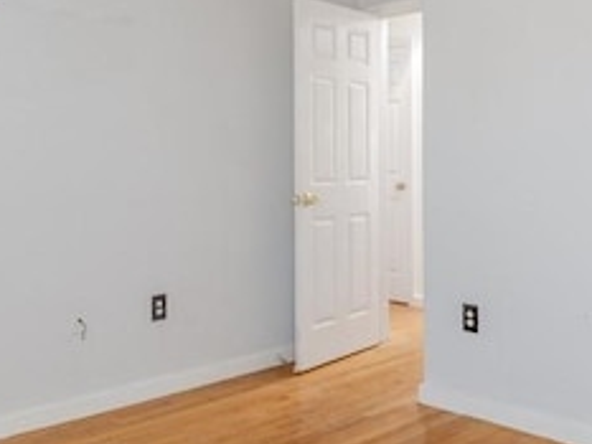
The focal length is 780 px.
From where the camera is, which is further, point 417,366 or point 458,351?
point 417,366

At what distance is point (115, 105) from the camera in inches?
144

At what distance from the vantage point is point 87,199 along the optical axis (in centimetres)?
359

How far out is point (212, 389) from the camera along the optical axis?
13.1 feet

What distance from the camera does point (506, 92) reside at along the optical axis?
3228 mm

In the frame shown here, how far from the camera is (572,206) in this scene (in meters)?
3.05

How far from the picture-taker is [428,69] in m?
3.50

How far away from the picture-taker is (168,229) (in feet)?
12.8

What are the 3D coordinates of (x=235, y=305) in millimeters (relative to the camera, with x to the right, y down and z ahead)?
(-316, 437, 4218)

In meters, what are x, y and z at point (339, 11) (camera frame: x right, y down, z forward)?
(0.25, -1.19, 4.28)

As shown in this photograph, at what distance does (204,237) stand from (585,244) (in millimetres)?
1910

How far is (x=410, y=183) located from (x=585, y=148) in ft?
11.0

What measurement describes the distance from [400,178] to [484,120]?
9.88ft

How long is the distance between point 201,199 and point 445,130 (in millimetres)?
1322

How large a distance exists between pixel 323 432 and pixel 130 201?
140cm

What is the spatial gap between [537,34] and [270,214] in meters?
1.84

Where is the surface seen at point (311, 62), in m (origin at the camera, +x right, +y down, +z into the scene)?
(0.09, -0.87, 4.14)

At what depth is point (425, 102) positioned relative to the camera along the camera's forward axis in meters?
3.53

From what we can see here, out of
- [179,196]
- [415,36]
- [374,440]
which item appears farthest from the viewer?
[415,36]

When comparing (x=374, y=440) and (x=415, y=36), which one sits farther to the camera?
(x=415, y=36)

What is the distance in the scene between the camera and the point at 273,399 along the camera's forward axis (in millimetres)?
3788

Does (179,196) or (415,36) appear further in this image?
(415,36)

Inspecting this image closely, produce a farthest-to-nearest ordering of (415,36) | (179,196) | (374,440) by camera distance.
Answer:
(415,36)
(179,196)
(374,440)
